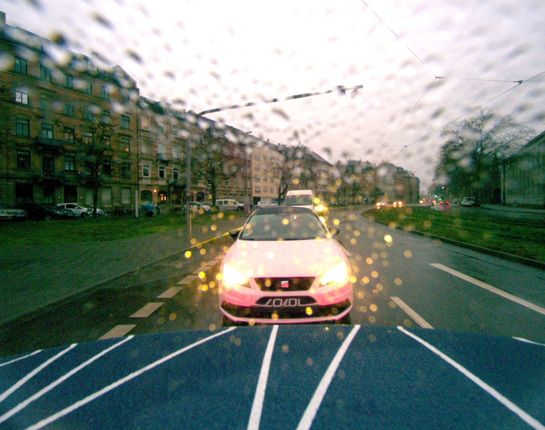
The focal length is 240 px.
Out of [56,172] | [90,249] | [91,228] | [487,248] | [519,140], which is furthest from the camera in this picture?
[519,140]

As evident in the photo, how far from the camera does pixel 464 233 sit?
34.1 ft

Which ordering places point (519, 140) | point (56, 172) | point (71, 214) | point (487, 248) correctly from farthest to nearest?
point (519, 140), point (56, 172), point (71, 214), point (487, 248)

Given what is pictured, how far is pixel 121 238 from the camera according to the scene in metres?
10.9

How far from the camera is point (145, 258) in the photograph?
7654 mm

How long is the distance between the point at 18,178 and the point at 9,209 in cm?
1338

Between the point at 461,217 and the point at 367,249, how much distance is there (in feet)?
54.3

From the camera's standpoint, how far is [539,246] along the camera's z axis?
742 cm

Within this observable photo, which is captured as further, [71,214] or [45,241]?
[71,214]

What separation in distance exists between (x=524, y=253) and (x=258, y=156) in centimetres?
5675

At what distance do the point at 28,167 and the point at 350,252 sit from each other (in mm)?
40536

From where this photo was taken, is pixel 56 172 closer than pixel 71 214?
No

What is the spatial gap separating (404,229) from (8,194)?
36.9 m

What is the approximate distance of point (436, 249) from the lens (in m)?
7.60

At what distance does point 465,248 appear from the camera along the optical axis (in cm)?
715

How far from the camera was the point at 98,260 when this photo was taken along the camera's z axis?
7.07 meters

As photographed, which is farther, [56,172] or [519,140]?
[519,140]

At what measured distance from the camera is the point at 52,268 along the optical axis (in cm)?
627

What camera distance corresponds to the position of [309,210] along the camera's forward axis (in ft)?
48.5

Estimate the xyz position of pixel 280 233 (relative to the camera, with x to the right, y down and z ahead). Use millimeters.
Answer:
(203, 431, 5807)

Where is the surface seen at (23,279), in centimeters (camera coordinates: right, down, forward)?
(-540, 139, 542)

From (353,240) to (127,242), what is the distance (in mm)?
9135

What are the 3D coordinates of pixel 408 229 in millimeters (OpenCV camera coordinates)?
(6617, 691, 11643)
